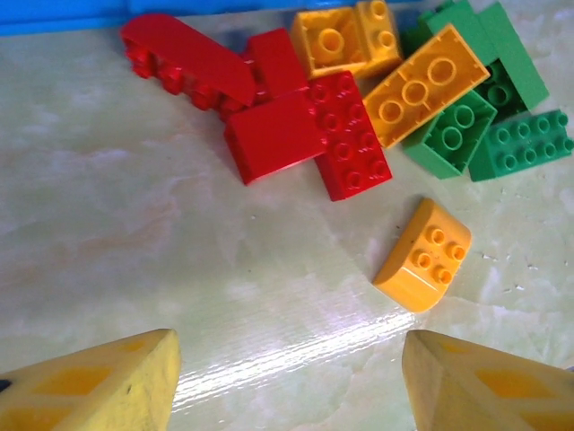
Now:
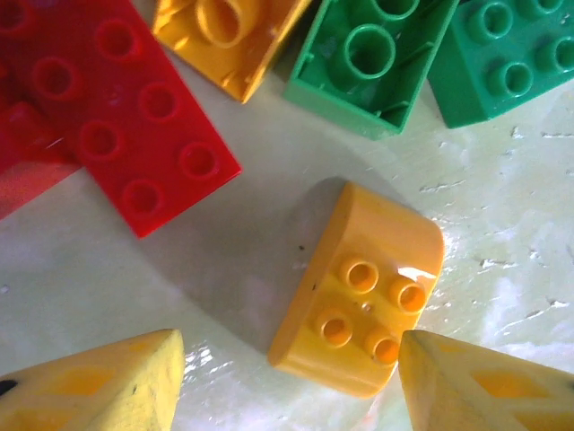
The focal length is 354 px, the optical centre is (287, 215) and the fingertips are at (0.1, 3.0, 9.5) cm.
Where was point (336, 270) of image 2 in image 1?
[426, 233]
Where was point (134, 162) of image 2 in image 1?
[354, 164]
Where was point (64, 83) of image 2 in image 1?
[334, 125]
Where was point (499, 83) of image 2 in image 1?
[502, 162]
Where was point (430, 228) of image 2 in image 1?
[465, 226]
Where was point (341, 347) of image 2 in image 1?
[425, 270]
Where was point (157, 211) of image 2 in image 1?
[359, 187]
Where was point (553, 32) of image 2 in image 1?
[525, 146]
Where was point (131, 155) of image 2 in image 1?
[353, 160]
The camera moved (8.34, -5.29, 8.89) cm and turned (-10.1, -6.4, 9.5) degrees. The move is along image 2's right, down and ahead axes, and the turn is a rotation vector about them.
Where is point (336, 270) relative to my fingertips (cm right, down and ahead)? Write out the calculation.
In image 1: (426, 233)
Lens distortion: small
Corrected for the turn = (426, 233) rotated by (10.1, 6.4, -9.5) degrees = (472, 142)
Shift in x = 472 - 336 = 136 px
Pixels from centre = 472 - 287 = 185 px
Depth = (focal length · move right - pixels from centre · move ahead) / shift = (354 · 8.34 - 185 · 8.89) / 136 = (2952.36 - 1644.65) / 136 = 1307.71 / 136 = 9.6 cm
Right of the camera = (x - centre x) · depth / focal length = (336 - 287) · 9.6 / 354 = 1.3 cm
Down from the camera = (y - centre y) · depth / focal length = (270 - 215) · 9.6 / 354 = 1.5 cm
From the fingertips = (right, down, depth) - fingertips = (1.3, 1.5, 9.6) - (0.1, 3.0, 9.5) = (1.2, -1.5, 0.1) cm
Between the fingers? maybe
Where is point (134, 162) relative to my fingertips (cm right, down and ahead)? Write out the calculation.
In image 1: (354, 164)
Lens distortion: small
Corrected for the turn = (354, 164) rotated by (10.1, 6.4, -9.5) degrees = (384, 81)
Shift in x = 384 - 134 = 250 px
Pixels from centre = 384 - 287 = 97 px
Depth = (focal length · move right - pixels from centre · move ahead) / shift = (354 · 8.34 - 97 · 8.89) / 250 = (2952.36 - 862.33) / 250 = 2090.03 / 250 = 8.4 cm
Right of the camera = (x - centre x) · depth / focal length = (134 - 287) · 8.4 / 354 = -3.6 cm
Down from the camera = (y - centre y) · depth / focal length = (162 - 215) · 8.4 / 354 = -1.3 cm
From the fingertips = (right, down, depth) - fingertips = (-3.6, -1.3, 8.4) - (0.1, 3.0, 9.5) = (-3.7, -4.3, -1.1) cm
Between the fingers? no
